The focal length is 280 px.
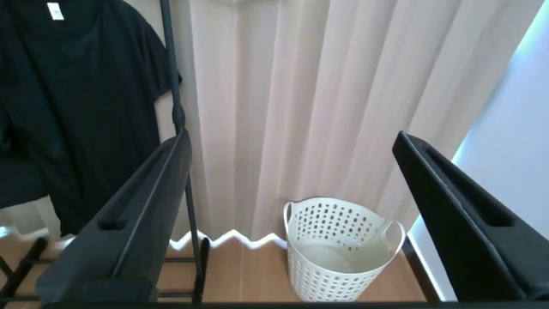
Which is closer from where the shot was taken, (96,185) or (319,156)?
(96,185)

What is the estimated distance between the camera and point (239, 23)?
80.8 cm

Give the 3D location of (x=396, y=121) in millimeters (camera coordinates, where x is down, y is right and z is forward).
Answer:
(-117, 446, 981)

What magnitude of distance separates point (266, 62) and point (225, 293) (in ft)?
3.110

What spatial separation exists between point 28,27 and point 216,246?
3.521 ft

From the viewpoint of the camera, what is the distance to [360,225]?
1.239 meters

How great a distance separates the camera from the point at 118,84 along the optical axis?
793 millimetres

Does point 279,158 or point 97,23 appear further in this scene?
point 279,158

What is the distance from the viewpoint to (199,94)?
0.867 m

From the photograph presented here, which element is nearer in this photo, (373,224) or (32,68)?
(32,68)

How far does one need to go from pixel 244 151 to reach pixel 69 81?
58.1cm

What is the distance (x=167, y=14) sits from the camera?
22.56 inches

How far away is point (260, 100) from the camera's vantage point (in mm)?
902

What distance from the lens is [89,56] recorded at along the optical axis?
718mm

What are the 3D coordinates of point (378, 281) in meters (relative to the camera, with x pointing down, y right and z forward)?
(0.598, 0.505, 1.290)

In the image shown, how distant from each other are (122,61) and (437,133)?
109.4 cm

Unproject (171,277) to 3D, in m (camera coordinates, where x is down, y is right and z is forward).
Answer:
(0.540, -0.435, 1.201)

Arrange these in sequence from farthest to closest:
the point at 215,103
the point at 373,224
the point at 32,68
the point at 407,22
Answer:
the point at 373,224 > the point at 215,103 > the point at 407,22 > the point at 32,68

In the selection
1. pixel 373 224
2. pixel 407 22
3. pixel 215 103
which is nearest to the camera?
pixel 407 22

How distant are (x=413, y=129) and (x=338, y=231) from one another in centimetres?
58.5

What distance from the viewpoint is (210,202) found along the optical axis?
1.168 m

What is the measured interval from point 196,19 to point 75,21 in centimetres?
29.1

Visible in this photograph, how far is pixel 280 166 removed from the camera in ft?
3.630
